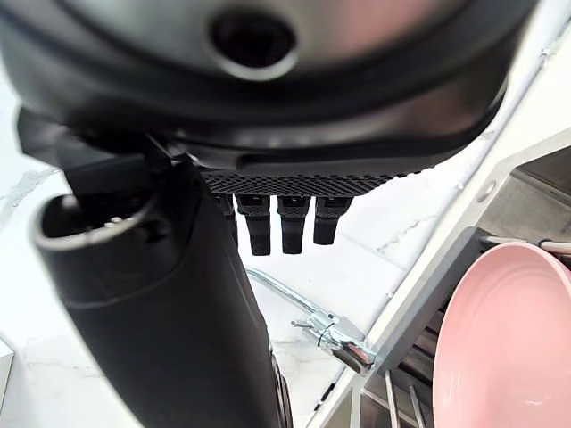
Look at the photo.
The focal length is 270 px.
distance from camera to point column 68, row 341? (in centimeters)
It's roughly 56.1cm from the lens.
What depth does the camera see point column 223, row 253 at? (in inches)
Close to 2.4in.
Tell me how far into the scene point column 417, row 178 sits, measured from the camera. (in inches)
That's 18.8in.
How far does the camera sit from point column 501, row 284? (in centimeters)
The depth is 24.0cm.
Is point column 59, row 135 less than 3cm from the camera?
No.
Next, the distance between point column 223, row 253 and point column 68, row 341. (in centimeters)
They're about 70.4cm apart.
